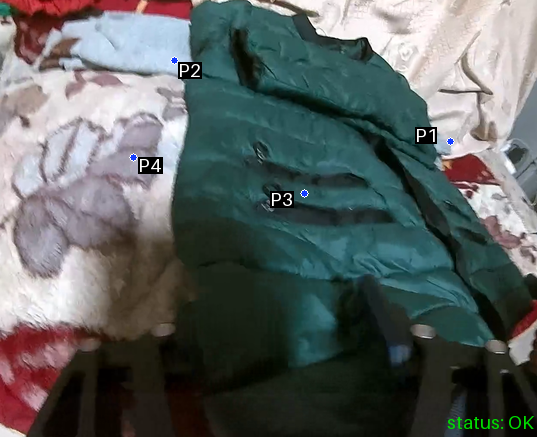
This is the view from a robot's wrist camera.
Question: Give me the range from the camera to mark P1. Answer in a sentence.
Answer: The image puts mark P1 at a depth of 0.577 m.

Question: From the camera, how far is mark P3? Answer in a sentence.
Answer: The camera depth at mark P3 is 0.171 m.

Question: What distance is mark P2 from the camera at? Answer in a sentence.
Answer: The camera depth at mark P2 is 0.285 m.

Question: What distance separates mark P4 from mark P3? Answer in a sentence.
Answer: A string stretched from mark P4 to mark P3 would measure 0.120 m.

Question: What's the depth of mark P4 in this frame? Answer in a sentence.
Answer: Mark P4 lies at roughly 0.164 m from the camera.

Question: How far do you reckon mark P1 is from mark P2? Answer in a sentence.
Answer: The distance separating mark P1 and mark P2 is roughly 0.685 m.

